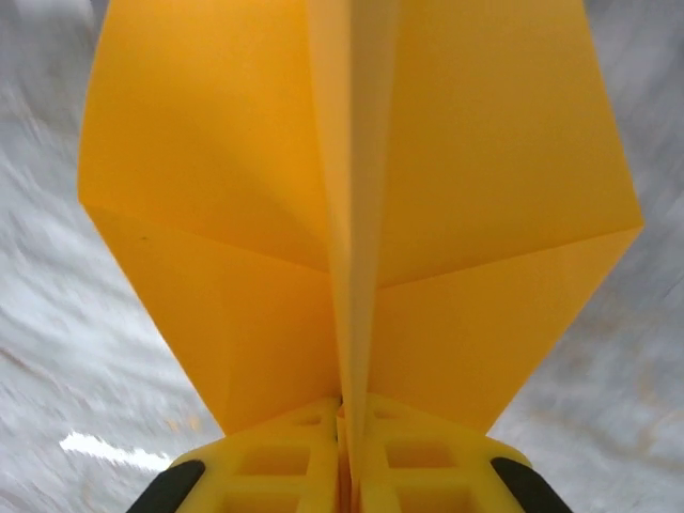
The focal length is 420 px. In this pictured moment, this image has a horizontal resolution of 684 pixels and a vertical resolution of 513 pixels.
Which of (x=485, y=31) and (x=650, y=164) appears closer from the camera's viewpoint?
(x=485, y=31)

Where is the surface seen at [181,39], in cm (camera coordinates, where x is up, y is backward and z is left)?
(3.5, -6.7, 2.6)

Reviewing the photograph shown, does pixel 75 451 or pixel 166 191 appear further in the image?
pixel 75 451

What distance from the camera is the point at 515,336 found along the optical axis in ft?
0.27

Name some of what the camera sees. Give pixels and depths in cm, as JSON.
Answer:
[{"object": "plane", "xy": [214, 182], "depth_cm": 7.0}]

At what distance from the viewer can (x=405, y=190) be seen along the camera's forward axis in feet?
0.24

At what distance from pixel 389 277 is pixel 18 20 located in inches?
4.57

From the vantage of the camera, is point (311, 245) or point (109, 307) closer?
point (311, 245)

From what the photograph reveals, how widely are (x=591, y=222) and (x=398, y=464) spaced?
57 millimetres

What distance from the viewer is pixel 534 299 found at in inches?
3.17

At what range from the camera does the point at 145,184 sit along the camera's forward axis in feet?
0.23

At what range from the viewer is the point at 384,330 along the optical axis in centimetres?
7.9

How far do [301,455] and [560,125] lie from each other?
0.07 metres

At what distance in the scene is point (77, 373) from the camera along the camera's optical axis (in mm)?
133

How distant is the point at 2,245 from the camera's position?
12.5 centimetres

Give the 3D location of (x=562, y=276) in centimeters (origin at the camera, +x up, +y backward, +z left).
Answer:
(-0.4, -8.0, -4.2)

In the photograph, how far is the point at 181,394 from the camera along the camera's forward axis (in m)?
0.13
